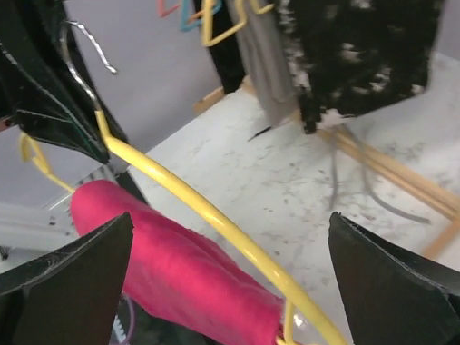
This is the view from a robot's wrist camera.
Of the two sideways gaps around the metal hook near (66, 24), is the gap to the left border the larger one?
no
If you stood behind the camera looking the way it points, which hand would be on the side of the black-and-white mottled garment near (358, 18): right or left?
right
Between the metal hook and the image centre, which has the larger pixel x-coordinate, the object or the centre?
the centre
